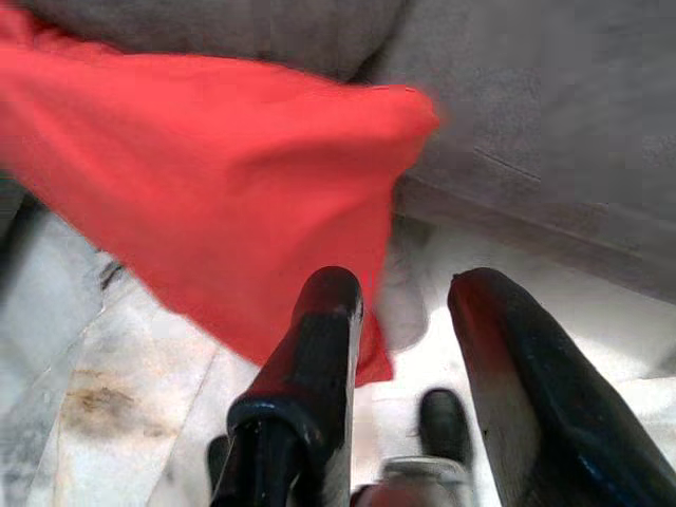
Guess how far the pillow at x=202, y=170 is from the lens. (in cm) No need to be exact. 19 centimeters
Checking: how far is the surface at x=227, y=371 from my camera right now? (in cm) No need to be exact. 71 centimeters
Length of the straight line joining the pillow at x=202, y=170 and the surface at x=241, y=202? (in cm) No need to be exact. 2 centimeters
